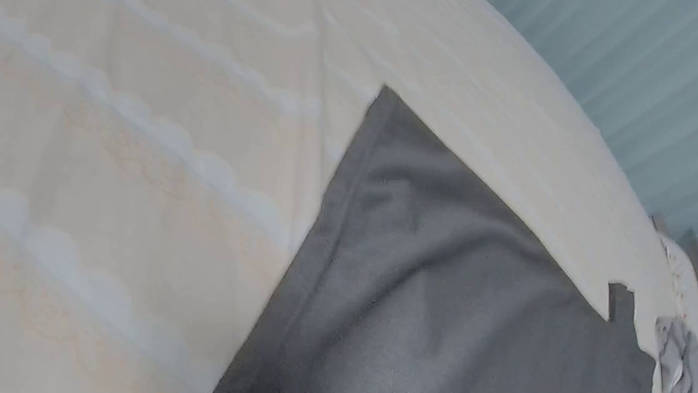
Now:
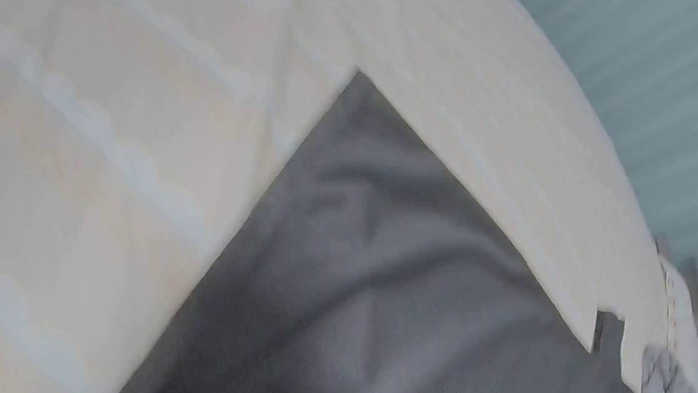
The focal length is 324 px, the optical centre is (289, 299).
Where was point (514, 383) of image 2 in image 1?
[547, 352]
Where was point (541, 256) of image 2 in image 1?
[554, 238]
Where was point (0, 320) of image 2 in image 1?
[104, 314]
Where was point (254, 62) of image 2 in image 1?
[296, 83]
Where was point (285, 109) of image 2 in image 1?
[329, 122]
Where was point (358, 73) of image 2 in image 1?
[385, 88]
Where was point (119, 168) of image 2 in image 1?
[201, 175]
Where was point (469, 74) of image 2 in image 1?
[469, 81]
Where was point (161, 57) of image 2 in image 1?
[218, 80]
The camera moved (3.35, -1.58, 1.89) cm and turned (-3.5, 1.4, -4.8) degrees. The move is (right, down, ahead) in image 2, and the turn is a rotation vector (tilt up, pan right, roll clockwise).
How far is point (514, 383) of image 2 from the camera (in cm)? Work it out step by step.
Match in image 1: (547, 352)
Lens distortion: too large to triangulate
Depth by eye ~ 20.8 cm
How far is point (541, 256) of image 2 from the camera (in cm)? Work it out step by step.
Match in image 1: (554, 238)
Lens distortion: too large to triangulate
Depth by eye ~ 27.0 cm
